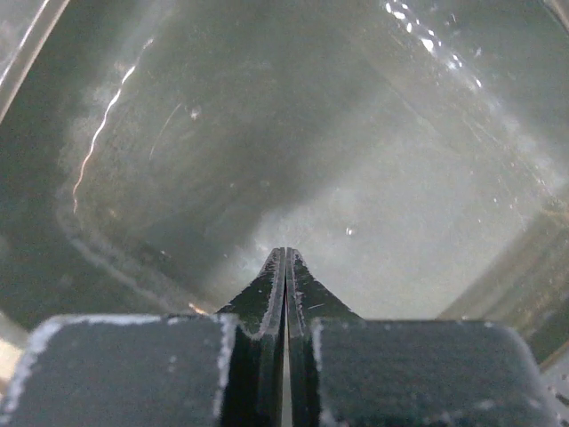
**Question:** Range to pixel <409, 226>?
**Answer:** 0.22 meters.

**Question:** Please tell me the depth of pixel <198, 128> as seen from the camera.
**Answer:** 0.19 meters.

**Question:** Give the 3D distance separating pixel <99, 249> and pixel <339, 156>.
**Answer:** 0.16 meters.

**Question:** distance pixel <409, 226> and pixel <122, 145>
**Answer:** 0.18 meters.

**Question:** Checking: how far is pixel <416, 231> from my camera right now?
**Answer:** 0.22 meters.

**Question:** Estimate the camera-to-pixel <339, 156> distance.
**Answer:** 0.20 meters.

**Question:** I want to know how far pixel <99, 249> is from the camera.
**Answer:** 0.21 meters.

